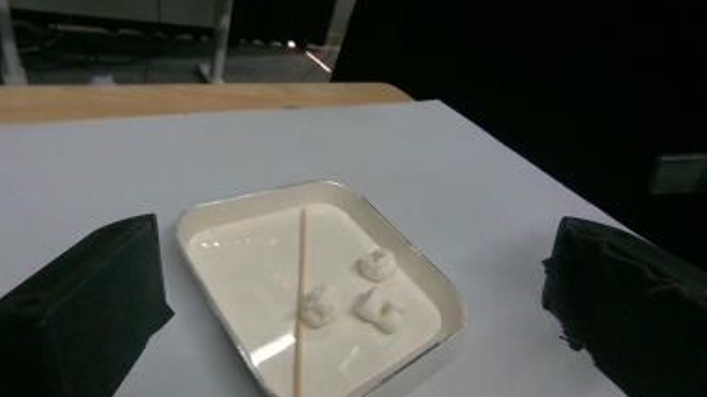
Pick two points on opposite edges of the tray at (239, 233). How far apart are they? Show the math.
Actual span ≈ 14.9 cm
Opposite edges: (266, 190), (384, 379)
Span in the image = √((384 - 266)² + (379 - 190)²) = 223 px
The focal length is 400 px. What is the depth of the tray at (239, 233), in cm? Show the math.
Distance = focal length · actual span / span in the image = 400 · 14.9 / 223 = 26.7 cm
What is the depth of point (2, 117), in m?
0.326
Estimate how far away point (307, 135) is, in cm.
40.9
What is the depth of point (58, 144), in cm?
29.1
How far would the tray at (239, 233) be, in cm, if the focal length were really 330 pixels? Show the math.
Distance = focal length · actual span / span in the image = 330 · 14.9 / 223 = 22.0 cm
